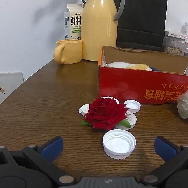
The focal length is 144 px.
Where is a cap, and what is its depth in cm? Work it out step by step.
Pixel: (119, 143)
Edges: (102, 144), (136, 144)
Span in the image = 136 - 102 = 34 px
True span ≈ 4.2 cm
Depth = focal length * true span / span in the image = 144 * 4.2 / 34 = 17.8 cm
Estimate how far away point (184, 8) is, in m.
0.58
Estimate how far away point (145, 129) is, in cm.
21.9
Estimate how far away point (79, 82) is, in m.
0.35
